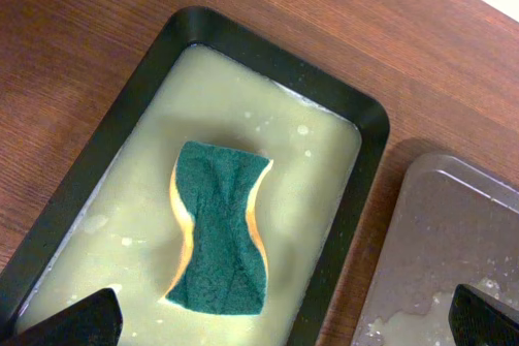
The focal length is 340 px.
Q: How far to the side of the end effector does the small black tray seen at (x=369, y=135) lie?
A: Right by 7.1 cm
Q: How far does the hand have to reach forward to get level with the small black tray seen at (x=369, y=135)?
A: Approx. 21.1 cm
